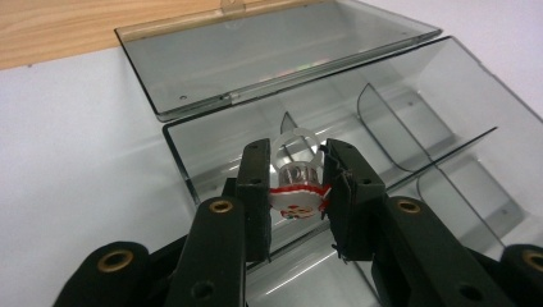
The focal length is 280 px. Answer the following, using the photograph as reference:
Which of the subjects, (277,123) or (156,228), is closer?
(156,228)

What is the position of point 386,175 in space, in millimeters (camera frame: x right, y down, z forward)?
(68, 13, 165)

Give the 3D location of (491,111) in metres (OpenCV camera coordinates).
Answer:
(0.133, -0.026, 0.168)

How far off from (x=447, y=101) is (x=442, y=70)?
0.02 metres

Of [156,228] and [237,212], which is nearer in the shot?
[237,212]

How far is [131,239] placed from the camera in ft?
0.42

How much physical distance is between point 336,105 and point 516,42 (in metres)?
0.23

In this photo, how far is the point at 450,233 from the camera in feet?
0.20

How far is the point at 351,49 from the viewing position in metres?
0.22

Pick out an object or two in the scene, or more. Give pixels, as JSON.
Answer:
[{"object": "small ring", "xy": [295, 186]}]

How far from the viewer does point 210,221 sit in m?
0.07

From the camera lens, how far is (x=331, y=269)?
0.450ft

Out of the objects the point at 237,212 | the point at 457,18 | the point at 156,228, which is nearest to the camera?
the point at 237,212

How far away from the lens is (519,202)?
178 millimetres

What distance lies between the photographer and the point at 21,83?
15.6 cm

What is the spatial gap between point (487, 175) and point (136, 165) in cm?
21.6

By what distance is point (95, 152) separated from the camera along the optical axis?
0.474 feet

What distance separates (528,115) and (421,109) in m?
0.06
